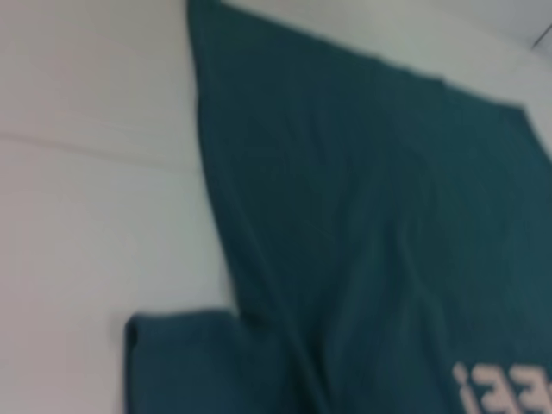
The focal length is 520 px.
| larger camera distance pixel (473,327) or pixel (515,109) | pixel (515,109) |
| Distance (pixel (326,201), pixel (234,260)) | 0.126 m |
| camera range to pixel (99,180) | 0.365 m |
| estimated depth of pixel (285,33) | 0.658 m |
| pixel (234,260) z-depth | 0.364 m |
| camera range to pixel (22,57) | 0.416 m |
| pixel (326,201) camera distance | 0.457 m |
